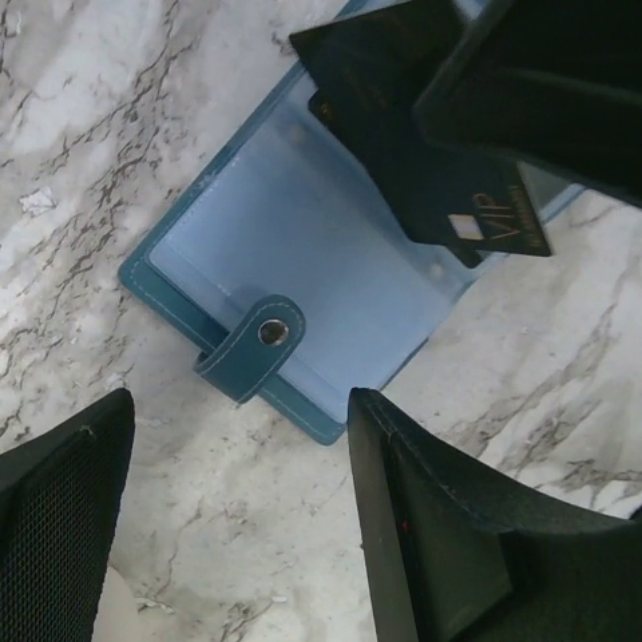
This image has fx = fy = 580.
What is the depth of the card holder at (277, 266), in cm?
21.1
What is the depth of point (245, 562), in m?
0.234
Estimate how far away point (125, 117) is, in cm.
19.4
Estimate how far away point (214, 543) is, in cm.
23.1
